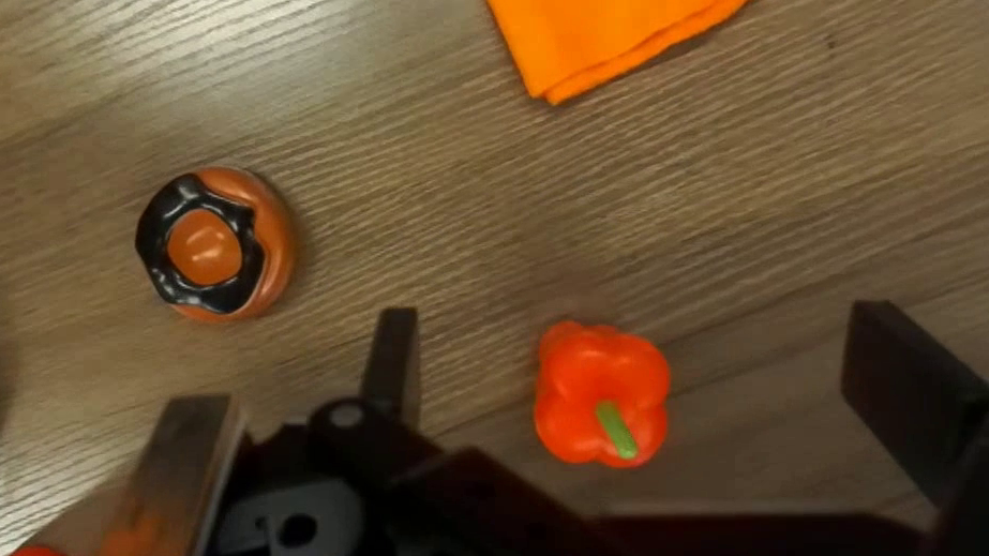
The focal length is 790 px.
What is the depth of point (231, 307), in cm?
29.8
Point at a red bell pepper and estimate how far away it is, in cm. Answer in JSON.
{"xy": [603, 387], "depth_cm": 27.2}
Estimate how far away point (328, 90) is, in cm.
30.8
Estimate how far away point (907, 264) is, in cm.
31.3
